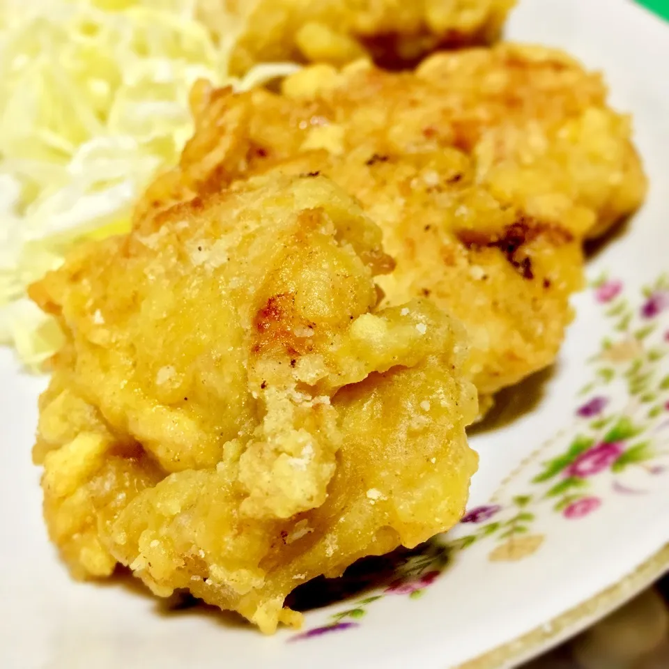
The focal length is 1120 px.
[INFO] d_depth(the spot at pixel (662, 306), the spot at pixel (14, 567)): 22 mm.
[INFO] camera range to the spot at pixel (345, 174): 145 mm.
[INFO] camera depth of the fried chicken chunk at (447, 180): 146 mm.
